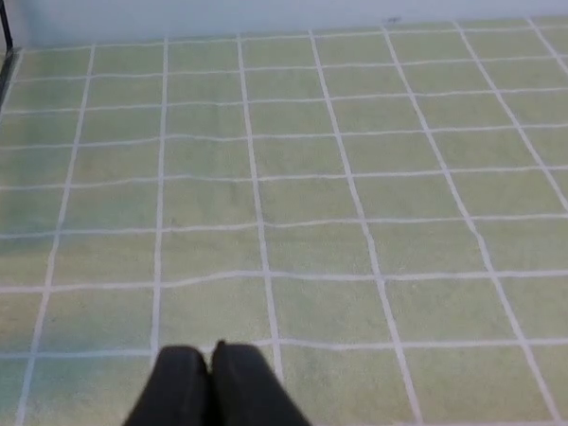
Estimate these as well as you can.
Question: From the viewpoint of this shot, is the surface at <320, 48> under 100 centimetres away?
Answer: yes

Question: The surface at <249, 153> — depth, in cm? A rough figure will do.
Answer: 46

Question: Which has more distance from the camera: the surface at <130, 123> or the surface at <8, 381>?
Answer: surface at <130, 123>

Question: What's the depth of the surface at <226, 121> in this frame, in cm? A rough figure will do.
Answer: 48

